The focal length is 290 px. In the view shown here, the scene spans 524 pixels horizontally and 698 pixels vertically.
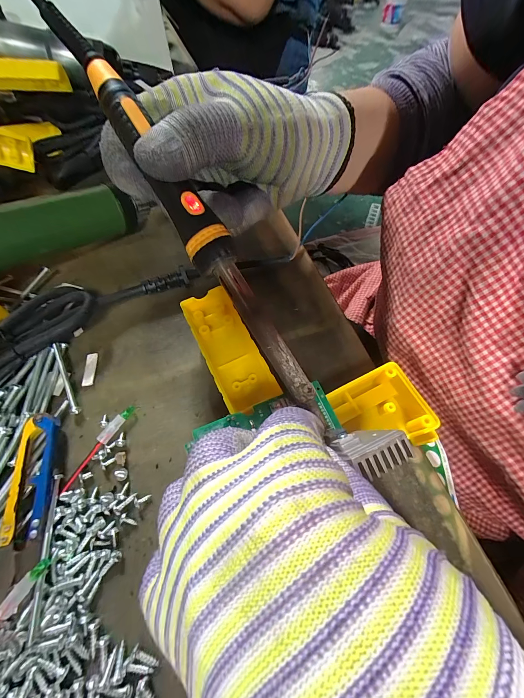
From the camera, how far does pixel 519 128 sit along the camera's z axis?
0.141 meters

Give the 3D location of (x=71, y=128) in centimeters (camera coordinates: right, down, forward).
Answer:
(-20.0, -23.0, 29.5)

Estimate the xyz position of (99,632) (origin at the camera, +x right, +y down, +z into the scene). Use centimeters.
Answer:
(-7.9, 13.7, 13.7)

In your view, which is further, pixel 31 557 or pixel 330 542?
pixel 31 557

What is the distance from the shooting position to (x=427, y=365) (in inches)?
7.53

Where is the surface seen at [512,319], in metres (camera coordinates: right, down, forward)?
(0.135, -0.016, 0.156)

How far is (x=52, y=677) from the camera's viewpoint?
12.7 cm

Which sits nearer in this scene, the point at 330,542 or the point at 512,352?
the point at 330,542

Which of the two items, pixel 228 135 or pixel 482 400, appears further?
pixel 482 400

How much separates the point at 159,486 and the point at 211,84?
224 millimetres

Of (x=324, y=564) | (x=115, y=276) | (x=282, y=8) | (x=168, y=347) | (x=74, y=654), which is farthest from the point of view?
(x=282, y=8)

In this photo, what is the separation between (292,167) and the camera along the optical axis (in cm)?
16.8

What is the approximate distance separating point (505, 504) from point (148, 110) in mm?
323

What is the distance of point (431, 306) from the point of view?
17.8cm

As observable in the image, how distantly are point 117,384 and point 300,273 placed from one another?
0.171 metres

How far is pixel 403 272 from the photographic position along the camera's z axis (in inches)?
7.38

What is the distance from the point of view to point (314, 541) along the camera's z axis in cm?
8.7

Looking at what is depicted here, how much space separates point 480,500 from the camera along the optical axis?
20.0 cm

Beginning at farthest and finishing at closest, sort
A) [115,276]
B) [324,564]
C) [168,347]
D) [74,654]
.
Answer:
[115,276] → [168,347] → [74,654] → [324,564]

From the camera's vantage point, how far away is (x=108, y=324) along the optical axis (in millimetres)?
222

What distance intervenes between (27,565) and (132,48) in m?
0.556

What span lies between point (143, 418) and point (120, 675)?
0.119 m

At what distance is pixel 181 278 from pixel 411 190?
0.174 m
